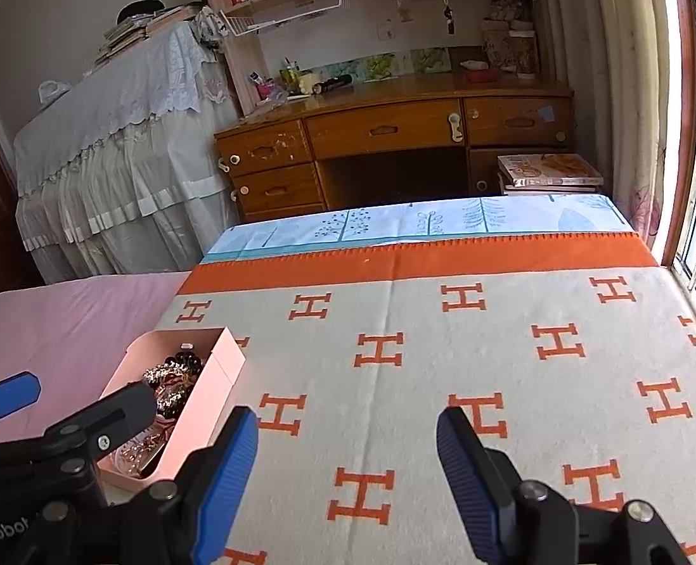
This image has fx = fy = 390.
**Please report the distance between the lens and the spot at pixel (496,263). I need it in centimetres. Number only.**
43.5

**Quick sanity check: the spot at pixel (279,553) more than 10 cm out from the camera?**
Yep

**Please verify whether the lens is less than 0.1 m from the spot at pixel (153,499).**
Yep

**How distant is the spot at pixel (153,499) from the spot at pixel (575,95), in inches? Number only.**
49.7

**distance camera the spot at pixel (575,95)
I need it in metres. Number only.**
0.910

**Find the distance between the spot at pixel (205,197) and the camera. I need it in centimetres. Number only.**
138.4

